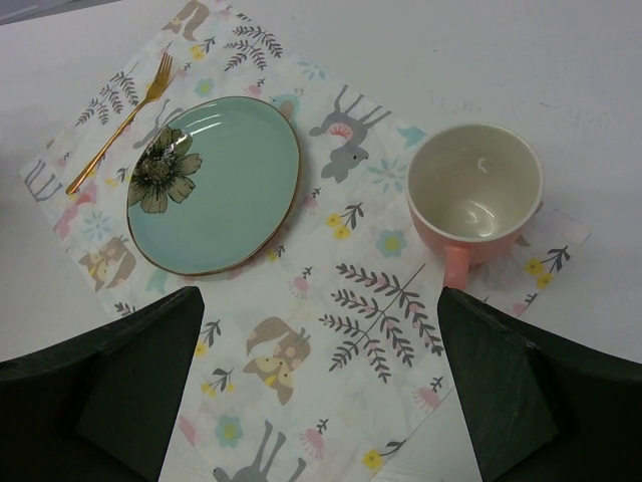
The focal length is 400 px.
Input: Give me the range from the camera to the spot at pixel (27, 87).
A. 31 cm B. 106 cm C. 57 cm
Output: C
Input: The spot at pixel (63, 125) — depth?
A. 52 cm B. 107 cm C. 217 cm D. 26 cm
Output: A
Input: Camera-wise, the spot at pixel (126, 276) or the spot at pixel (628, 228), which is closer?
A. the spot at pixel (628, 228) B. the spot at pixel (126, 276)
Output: A
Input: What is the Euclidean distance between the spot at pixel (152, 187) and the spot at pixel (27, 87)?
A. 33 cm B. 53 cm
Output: A
